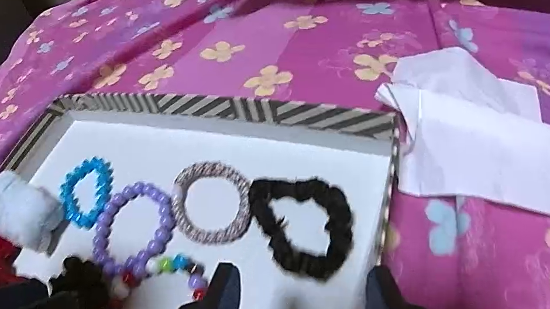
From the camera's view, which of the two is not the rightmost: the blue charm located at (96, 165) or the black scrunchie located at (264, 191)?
The blue charm
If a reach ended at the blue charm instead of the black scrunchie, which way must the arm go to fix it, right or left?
Right
